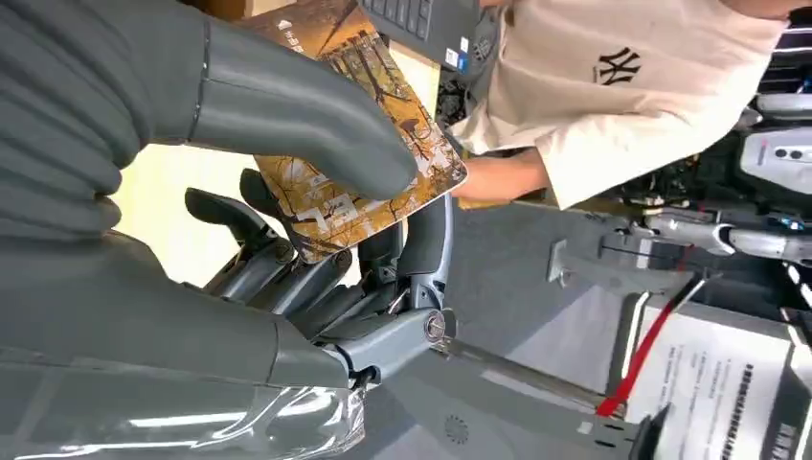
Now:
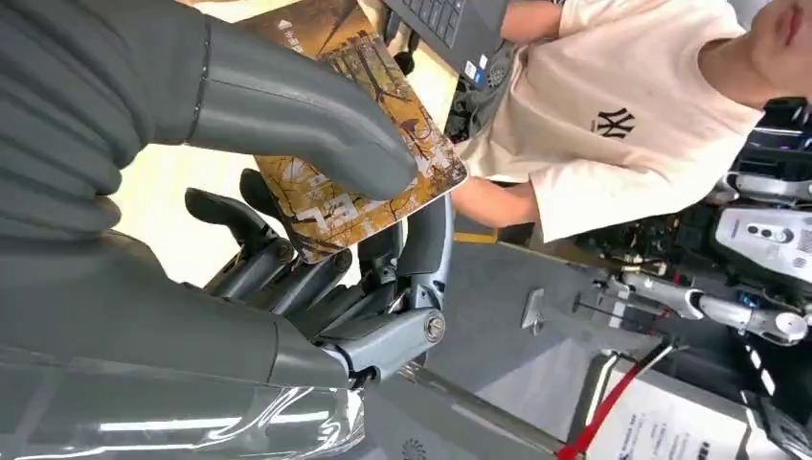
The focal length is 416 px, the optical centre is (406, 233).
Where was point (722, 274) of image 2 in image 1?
[751, 204]
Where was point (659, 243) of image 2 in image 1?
[680, 182]
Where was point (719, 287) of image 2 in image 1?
[749, 218]
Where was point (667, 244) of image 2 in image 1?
[689, 181]
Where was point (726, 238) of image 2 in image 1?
[752, 166]
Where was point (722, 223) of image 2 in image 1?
[747, 151]
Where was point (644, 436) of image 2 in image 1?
[685, 367]
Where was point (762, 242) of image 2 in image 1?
[792, 166]
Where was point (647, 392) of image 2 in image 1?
[684, 323]
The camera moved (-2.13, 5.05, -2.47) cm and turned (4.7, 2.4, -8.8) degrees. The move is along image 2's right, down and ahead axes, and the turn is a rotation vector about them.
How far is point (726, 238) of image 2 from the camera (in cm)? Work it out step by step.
Match in image 1: (752, 166)
Lens distortion: small
Corrected for the turn = (752, 166) rotated by (-4.7, -2.4, 8.8) degrees = (725, 252)
Shift in y = 252 − 238 = 14 px
Pixels from centre = 252 − 233 = 19 px
Depth = (focal length × move down − pixels from centre × move ahead) ÷ shift = (416 × 5.05 − 19 × (-2.47)) ÷ 14 = (2100.8 − (-46.93)) ÷ 14 = 2147.73 ÷ 14 = 153.4 cm
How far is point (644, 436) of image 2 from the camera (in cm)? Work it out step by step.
Match in image 1: (685, 367)
Lens distortion: small
Corrected for the turn = (685, 367) rotated by (-4.7, -2.4, 8.8) degrees = (643, 442)
Shift in y = 442 − 436 = 6 px, too small to triangulate
Depth ≈ 544.0 cm
